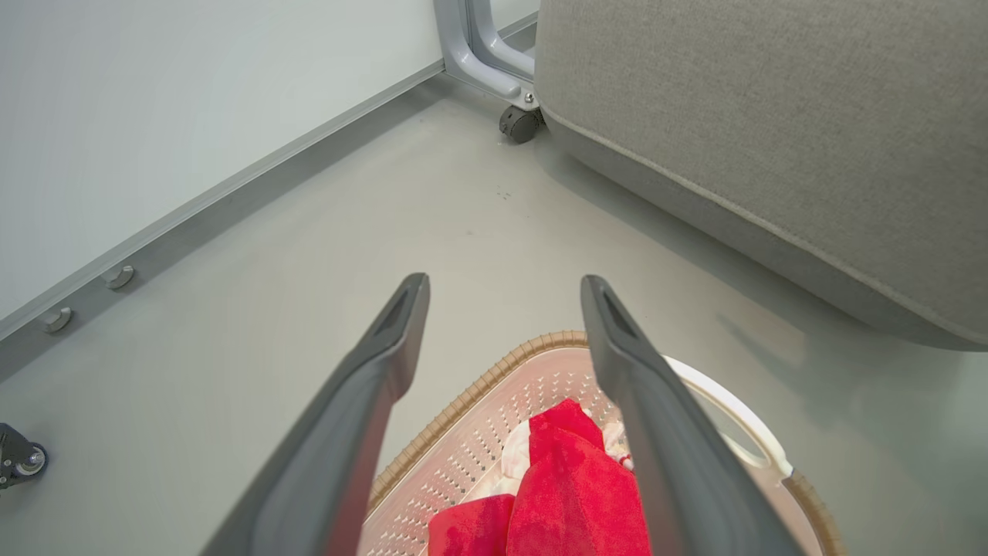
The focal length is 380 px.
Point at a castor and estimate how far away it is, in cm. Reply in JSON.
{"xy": [518, 122], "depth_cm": 57.0}
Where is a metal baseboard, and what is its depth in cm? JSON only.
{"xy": [192, 208], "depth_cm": 46.1}
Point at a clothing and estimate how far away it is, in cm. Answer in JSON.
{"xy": [571, 487], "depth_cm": 25.3}
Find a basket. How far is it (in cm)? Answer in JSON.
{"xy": [464, 408], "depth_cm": 24.4}
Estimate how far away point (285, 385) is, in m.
0.39
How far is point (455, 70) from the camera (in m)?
0.61
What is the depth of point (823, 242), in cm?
31.6
